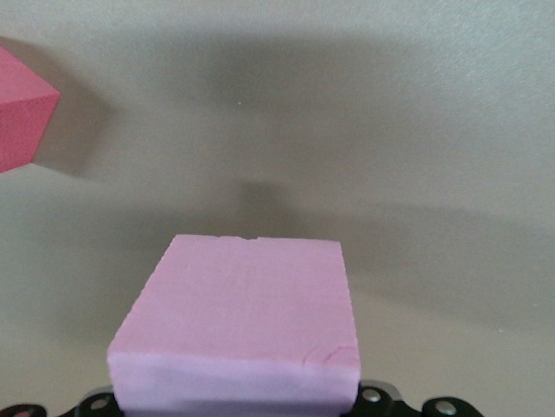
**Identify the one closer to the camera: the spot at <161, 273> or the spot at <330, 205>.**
the spot at <161, 273>

